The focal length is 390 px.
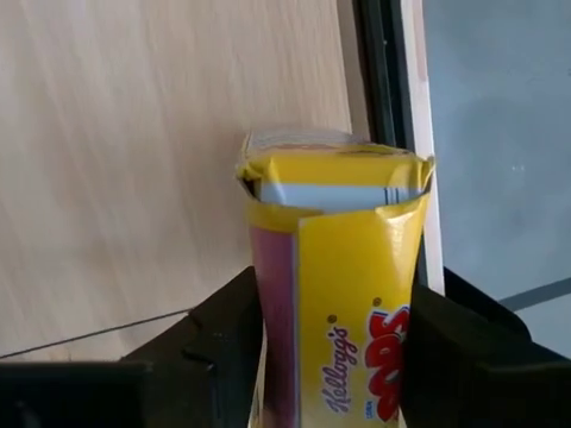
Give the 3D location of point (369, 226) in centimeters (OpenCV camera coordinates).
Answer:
(1.4, 0.2, 6.4)

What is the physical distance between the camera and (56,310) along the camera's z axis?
0.184 metres

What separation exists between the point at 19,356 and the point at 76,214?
0.077m

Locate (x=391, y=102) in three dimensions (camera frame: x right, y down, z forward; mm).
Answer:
(60, -62, 216)

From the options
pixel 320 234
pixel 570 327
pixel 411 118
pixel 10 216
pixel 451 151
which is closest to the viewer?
pixel 320 234

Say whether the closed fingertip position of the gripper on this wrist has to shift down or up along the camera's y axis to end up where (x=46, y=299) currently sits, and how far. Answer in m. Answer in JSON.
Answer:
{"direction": "down", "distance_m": 0.022}

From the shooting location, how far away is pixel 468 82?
3.995 feet

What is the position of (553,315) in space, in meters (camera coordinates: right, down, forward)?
(1.073, 0.407, 1.534)

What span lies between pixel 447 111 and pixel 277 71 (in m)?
1.196

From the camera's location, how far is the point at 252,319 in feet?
0.270

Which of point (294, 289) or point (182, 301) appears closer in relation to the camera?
point (294, 289)

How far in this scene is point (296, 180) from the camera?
0.065 meters

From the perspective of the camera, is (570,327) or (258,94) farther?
(570,327)

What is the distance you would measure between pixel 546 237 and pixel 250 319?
1673 mm

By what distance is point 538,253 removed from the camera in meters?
1.442

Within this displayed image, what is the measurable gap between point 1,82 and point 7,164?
3.4cm

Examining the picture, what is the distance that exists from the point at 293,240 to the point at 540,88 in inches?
60.77

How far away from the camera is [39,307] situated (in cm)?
18.2

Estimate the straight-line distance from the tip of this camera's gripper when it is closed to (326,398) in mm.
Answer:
39

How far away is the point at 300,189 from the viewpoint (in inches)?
2.54

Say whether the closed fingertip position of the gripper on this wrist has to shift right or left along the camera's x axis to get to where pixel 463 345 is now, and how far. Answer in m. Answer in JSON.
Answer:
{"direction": "right", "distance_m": 0.019}

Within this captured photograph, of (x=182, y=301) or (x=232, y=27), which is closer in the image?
(x=232, y=27)

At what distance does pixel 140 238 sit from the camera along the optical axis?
18.5cm

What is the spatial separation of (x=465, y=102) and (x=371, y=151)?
1.334 meters

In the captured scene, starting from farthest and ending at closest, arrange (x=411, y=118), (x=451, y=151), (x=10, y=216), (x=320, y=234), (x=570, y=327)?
(x=570, y=327)
(x=451, y=151)
(x=411, y=118)
(x=10, y=216)
(x=320, y=234)

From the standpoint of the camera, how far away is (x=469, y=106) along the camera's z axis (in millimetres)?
1237

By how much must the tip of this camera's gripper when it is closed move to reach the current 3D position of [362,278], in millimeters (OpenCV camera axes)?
(3, -7, -42)
